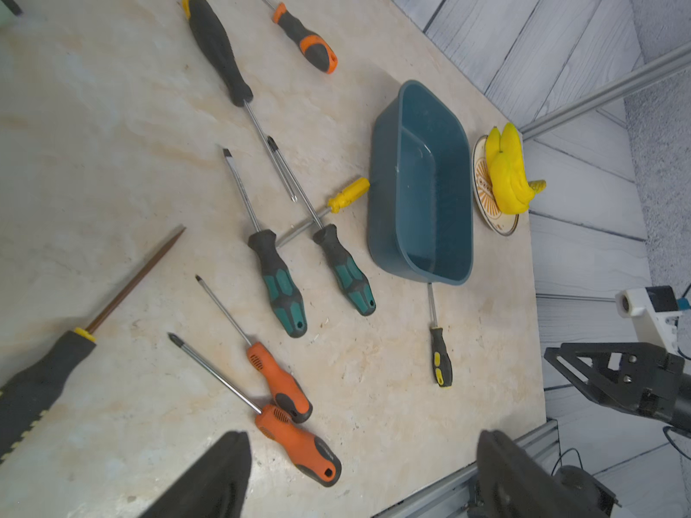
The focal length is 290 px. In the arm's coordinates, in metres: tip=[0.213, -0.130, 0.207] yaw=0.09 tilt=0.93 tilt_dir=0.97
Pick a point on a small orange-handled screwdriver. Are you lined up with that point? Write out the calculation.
Small orange-handled screwdriver: at (309, 452)
Where the gripper would land if lowered vertically: (200, 376)
Gap right in the picture: about 0.090 m
Gap up in the picture: about -0.067 m
Picture right, in the arm's axes = (cos(yaw), sin(yaw)) = (cos(0.09), sin(0.09)) = (0.996, 0.090)
Picture up, in the arm's axes = (-sin(yaw), cos(yaw)) = (-0.090, 0.996)
Move = gap right * picture right + gap up * picture up = 0.090 * (0.996, 0.090) + (-0.067) * (-0.090, 0.996) = (0.096, -0.059) m
Target = tip + move = (0.213, -0.130) + (0.096, -0.059) = (0.309, -0.189) m
Length of the move = sqrt(0.096^2 + (-0.059)^2) = 0.113 m
Lined up (within 0.02 m)? 0.113 >= 0.02, so no
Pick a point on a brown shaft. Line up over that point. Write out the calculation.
Brown shaft: at (93, 326)
Where the gripper would land if lowered vertically: (200, 376)
Gap right in the picture: about -0.072 m
Gap up in the picture: about 0.037 m
Picture right, in the arm's axes = (cos(yaw), sin(yaw)) = (cos(0.09), sin(0.09)) = (0.996, 0.090)
Picture up, in the arm's axes = (-sin(yaw), cos(yaw)) = (-0.090, 0.996)
Move = gap right * picture right + gap up * picture up = -0.072 * (0.996, 0.090) + 0.037 * (-0.090, 0.996) = (-0.075, 0.030) m
Target = tip + move = (0.213, -0.130) + (-0.075, 0.030) = (0.138, -0.100) m
Length of the move = sqrt((-0.075)^2 + 0.030^2) = 0.081 m
Lined up already (within 0.02 m)? 0.081 >= 0.02, so no
